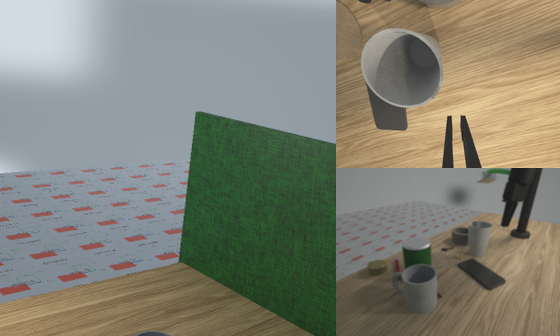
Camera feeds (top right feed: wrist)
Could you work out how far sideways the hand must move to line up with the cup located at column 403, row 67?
left by 7.7 cm

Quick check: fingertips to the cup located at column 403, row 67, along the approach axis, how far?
8.1 cm

